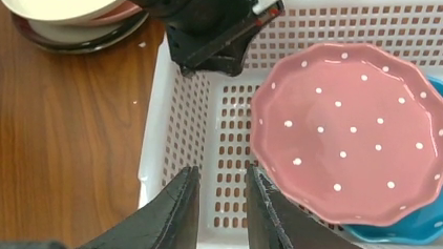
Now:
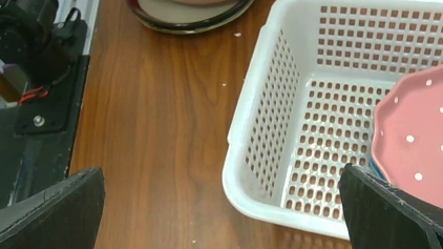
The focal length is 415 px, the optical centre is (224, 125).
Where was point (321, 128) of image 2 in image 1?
[239, 136]
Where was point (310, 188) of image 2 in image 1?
[234, 201]
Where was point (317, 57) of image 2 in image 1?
hidden
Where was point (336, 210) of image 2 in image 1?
hidden
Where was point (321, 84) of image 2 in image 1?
[233, 89]
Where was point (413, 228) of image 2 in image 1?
on the gripper
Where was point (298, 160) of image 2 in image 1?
[220, 173]
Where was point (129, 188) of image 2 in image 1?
[50, 232]
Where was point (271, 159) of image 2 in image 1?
hidden
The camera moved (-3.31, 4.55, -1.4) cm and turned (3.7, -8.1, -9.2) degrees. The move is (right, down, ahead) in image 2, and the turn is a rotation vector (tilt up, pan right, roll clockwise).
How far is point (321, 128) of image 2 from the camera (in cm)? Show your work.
In image 1: (239, 136)
Lens distortion: small
With the camera's turn undone = (239, 136) rotated by (-3.7, 8.1, 9.2) degrees = (294, 170)
Disparity in y = 170 - 128 = 42 px
Pixels from centre = 170 - 125 = 45 px
Depth = (focal length · move down - pixels from centre · move ahead) / disparity = (415 · 4.55 - 45 · (-1.4)) / 42 = (1888.25 - (-63)) / 42 = 1951.25 / 42 = 46.5 cm
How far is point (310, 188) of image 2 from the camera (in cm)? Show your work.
In image 1: (234, 201)
Lens distortion: small
With the camera's turn undone = (234, 201) rotated by (-3.7, 8.1, 9.2) degrees = (279, 235)
Disparity in y = 235 - 188 = 47 px
Pixels from centre = 235 - 125 = 110 px
Depth = (focal length · move down - pixels from centre · move ahead) / disparity = (415 · 4.55 - 110 · (-1.4)) / 47 = (1888.25 - (-154)) / 47 = 2042.25 / 47 = 43.5 cm
